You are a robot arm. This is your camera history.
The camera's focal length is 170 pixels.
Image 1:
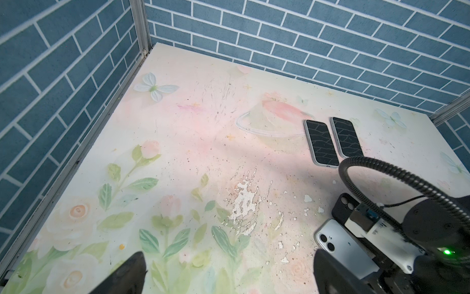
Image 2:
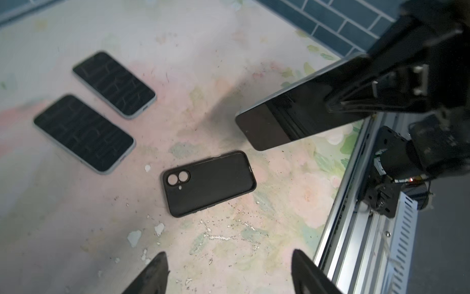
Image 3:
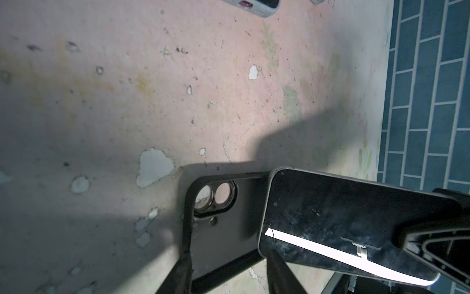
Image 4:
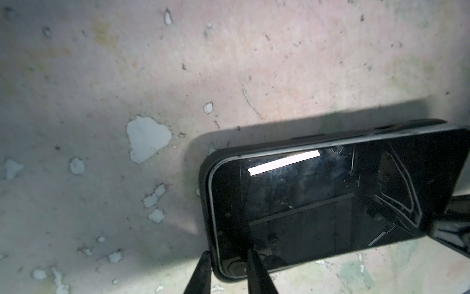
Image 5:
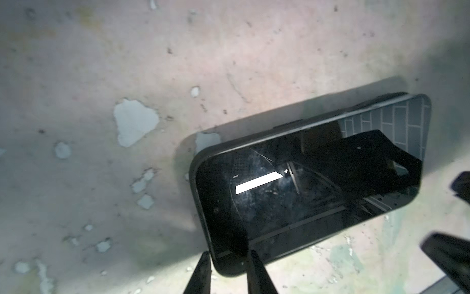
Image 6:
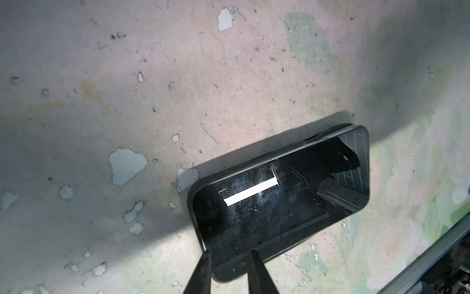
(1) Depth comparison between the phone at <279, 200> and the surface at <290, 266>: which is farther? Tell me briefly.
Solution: The surface at <290, 266> is further.
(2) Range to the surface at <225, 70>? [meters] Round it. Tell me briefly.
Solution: Close to 0.11 m.
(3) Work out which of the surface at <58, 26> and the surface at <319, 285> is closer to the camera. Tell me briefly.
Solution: The surface at <58, 26>, it seems.
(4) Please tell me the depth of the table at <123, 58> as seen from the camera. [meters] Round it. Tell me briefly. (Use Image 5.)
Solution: 0.07 m.
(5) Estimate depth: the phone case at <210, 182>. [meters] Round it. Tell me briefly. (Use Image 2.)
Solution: Estimated at 0.29 m.
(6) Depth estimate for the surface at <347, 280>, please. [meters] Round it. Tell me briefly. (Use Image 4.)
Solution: It's 0.13 m away.
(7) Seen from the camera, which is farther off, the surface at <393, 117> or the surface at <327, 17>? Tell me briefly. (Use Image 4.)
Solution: The surface at <393, 117>, it's more distant.
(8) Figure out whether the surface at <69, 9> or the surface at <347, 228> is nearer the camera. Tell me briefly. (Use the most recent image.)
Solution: The nearer one is the surface at <69, 9>.
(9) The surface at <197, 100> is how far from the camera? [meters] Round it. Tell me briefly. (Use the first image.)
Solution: Around 0.50 m.
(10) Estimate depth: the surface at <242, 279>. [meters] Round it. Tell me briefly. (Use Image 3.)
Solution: Its depth is about 0.14 m.
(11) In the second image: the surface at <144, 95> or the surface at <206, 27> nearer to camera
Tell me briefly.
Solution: The surface at <144, 95>, by the look of it.
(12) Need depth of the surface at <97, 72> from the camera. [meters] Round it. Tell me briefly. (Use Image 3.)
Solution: About 0.07 m.
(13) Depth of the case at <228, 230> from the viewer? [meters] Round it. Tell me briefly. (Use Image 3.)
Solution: Roughly 0.13 m.
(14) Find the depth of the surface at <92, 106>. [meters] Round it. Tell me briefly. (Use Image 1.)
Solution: It's about 0.42 m away.
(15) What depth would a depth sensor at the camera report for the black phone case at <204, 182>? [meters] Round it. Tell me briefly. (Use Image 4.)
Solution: Close to 0.08 m.
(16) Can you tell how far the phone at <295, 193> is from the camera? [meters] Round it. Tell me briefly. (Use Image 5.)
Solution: I'd say 0.10 m.
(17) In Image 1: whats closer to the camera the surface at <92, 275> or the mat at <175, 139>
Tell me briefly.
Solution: The surface at <92, 275>.
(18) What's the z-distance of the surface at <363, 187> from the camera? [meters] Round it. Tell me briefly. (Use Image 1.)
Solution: 0.46 m or so.
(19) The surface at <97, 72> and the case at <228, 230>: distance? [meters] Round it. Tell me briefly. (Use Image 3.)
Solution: 0.12 m or so.
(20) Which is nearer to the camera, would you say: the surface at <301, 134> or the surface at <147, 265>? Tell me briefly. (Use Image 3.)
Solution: The surface at <147, 265> sits closer.
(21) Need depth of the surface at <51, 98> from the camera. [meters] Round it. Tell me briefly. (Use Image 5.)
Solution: 0.07 m, roughly.
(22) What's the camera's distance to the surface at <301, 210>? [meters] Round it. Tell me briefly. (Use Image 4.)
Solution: Approximately 0.10 m.
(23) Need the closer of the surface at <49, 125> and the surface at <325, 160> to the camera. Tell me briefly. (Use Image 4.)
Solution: The surface at <49, 125>, by the look of it.
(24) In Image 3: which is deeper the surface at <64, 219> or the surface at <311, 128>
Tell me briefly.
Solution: The surface at <311, 128> is deeper.
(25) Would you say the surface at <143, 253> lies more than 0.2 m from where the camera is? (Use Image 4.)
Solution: no
